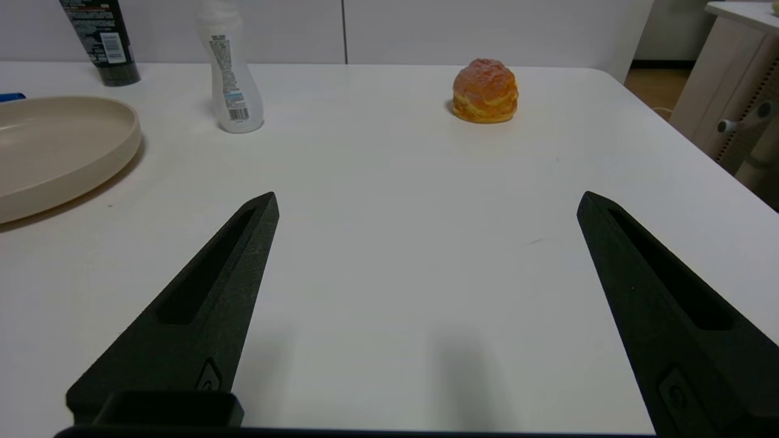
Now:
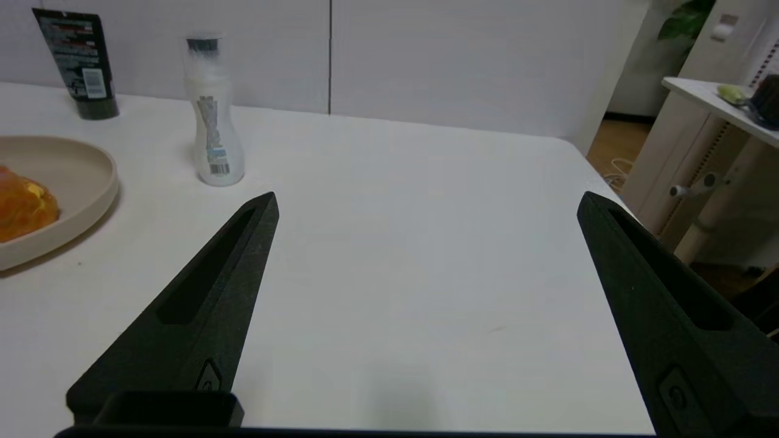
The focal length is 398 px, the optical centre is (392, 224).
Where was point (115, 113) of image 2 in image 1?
[137, 79]
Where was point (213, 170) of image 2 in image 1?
[232, 116]
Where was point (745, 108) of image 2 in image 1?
out of view
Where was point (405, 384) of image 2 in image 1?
[437, 294]
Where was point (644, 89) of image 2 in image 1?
[682, 30]
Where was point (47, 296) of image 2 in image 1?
[82, 233]
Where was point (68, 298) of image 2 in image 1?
[101, 234]
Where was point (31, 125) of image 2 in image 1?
[59, 95]
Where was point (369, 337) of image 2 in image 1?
[398, 254]
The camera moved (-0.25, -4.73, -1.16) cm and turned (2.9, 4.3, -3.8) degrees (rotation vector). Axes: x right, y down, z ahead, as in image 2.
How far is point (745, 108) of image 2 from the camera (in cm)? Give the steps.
In image 1: out of view, so can't triangulate
Depth by eye ≈ 84.6 cm
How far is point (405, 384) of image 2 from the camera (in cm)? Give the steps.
In image 1: (437, 294)
Lens distortion: small
With the camera's turn undone = (437, 294) rotated by (-2.9, -4.3, 3.8) degrees = (402, 316)
Disparity in y = 316 − 384 = -68 px
Pixels from centre = 316 − 224 = 92 px
Depth = (focal length × move down − pixels from centre × move ahead) ÷ disparity = (398 × (-4.73) − 92 × (-1.16)) ÷ (-68) = (-1882.54 − (-106.72)) ÷ (-68) = -1775.82 ÷ (-68) = 26.1 cm
